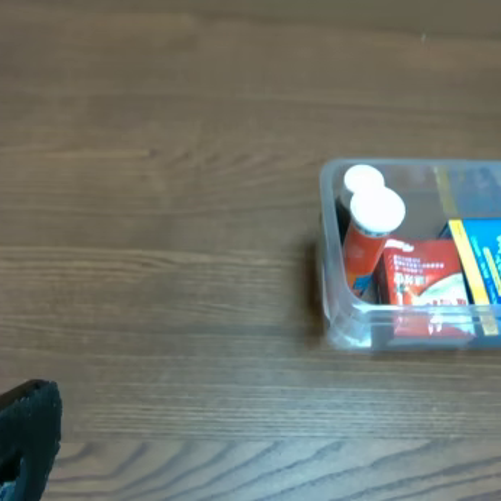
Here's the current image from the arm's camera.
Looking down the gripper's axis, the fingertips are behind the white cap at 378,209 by 203 mm.
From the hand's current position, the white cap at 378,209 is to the right.
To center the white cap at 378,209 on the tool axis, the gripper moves 60 mm right and 39 mm down.
